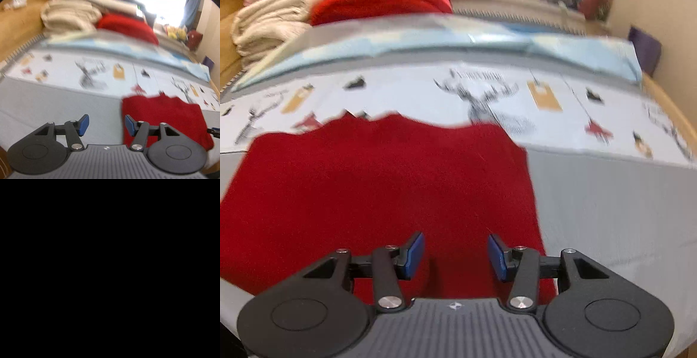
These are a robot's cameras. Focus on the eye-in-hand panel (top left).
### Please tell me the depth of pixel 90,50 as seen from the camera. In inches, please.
Around 28.0 inches

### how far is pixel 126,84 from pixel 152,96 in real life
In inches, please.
Around 5.7 inches

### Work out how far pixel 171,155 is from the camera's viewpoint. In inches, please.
Around 1.8 inches

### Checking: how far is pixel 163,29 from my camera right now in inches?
Around 53.5 inches

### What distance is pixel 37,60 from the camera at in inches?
Around 21.7 inches

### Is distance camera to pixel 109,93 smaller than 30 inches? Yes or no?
Yes

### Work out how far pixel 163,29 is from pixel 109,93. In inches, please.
Around 67.5 inches

